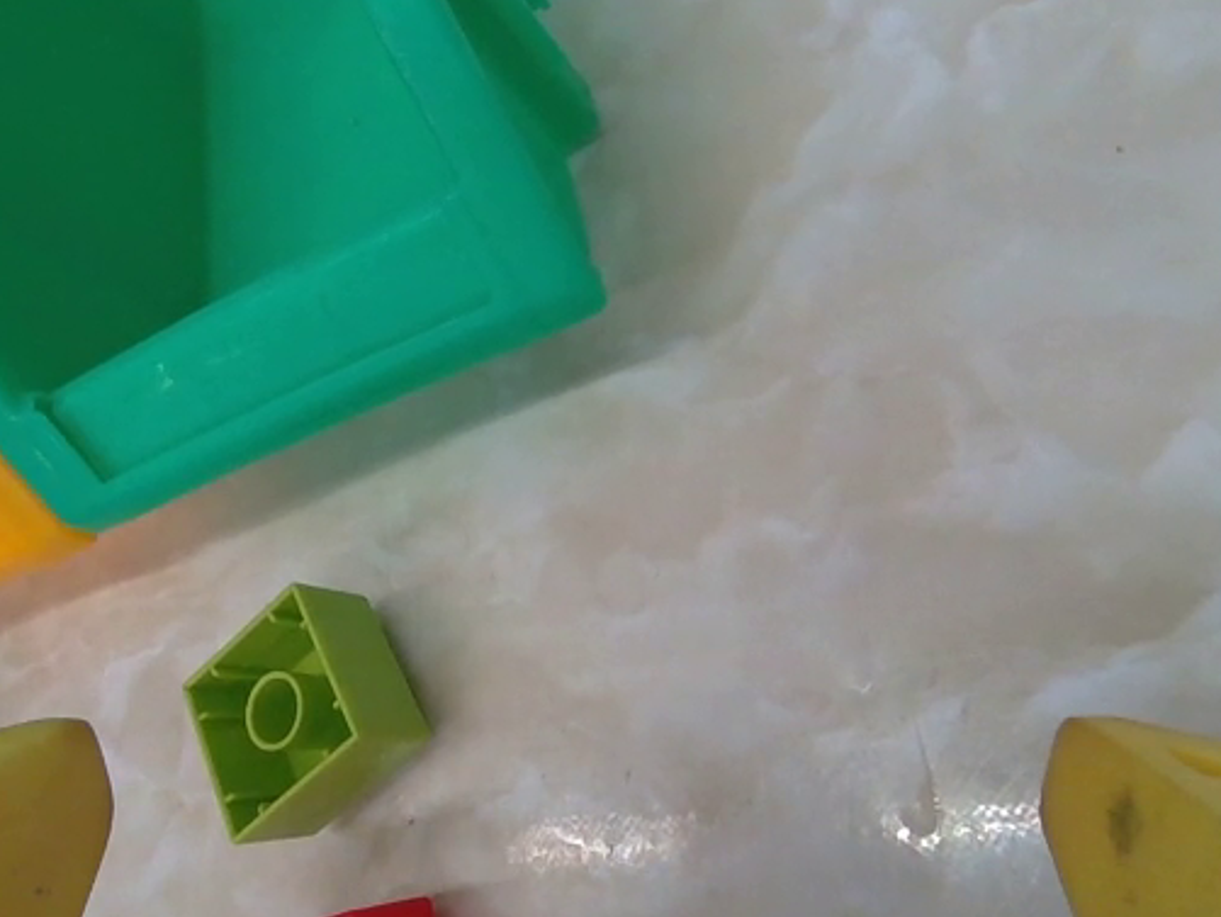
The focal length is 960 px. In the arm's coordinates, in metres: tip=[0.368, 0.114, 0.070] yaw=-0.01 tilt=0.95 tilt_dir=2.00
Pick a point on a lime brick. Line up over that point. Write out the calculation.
Lime brick: pixel (305, 709)
Going straight down, the gripper lands at: (783, 771)
Error right in the picture ≈ -0.075 m
Error up in the picture ≈ 0.011 m
Picture right, in the arm's axes = (cos(yaw), sin(yaw)) = (cos(-0.01), sin(-0.01)) = (1.000, -0.010)
Picture up, in the arm's axes = (-sin(yaw), cos(yaw)) = (0.010, 1.000)
Move = error right × picture right + error up × picture up = -0.075 × (1.000, -0.010) + 0.011 × (0.010, 1.000) = (-0.075, 0.012) m
New position = tip + move = (0.368, 0.114) + (-0.075, 0.012) = (0.293, 0.126) m
Length of the move = √((-0.075)² + 0.012²) = 0.076 m
Lined up before the move (within 0.02 m)? 0.076 ≥ 0.02, so no
